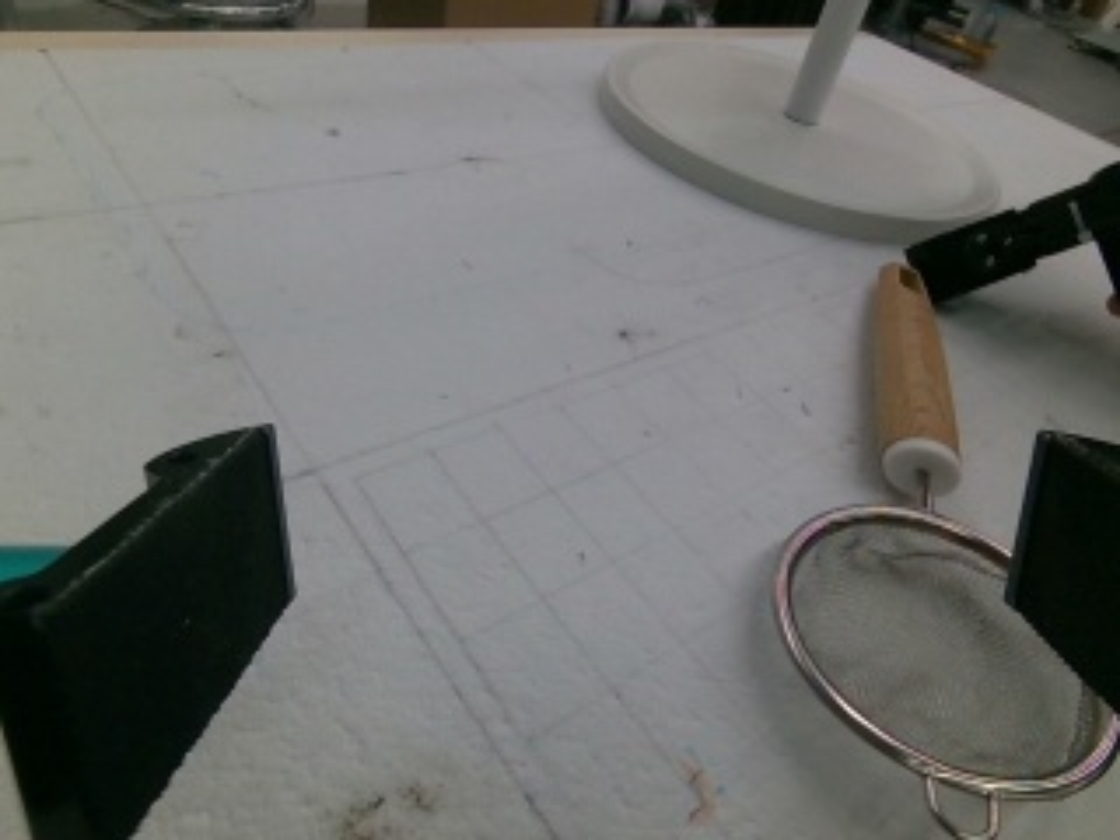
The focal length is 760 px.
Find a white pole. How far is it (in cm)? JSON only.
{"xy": [824, 78], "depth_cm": 37.6}
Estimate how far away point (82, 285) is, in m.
0.21
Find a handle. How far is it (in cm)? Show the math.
Position in the image: (911, 376)
Endpoints: (876, 385), (945, 377)
Size in pixels = √((945 − 876)² + (385 − 377)²) = 69 px
True size ≈ 2.0 cm
Distance = focal length × true size / size in pixels = 760 × 2.0 / 69 = 22.0 cm
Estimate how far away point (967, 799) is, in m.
0.15
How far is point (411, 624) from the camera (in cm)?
15.2
